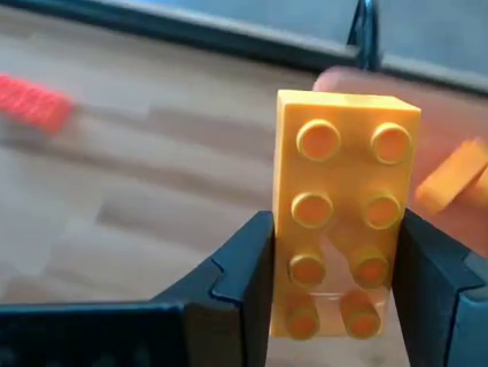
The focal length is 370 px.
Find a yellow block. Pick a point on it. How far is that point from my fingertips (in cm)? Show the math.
Where the fingertips would meet: at (327, 223), depth ≈ 10.9 cm
Yellow block: at (342, 212), depth ≈ 8.9 cm
Ahead = object depth - fingertip depth = 8.9 - 10.9 = -2.0 cm
Right of the fingertips ≈ 0.2 cm
Down from the fingertips ≈ -0.6 cm
Distance = sqrt(ahead^2 + right^2 + down^2) = sqrt((-2.0)^2 + 0.2^2 + (-0.6)^2) = 2.1 cm
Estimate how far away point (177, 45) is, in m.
0.373
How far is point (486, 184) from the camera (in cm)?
29.8
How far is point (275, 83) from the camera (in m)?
0.362
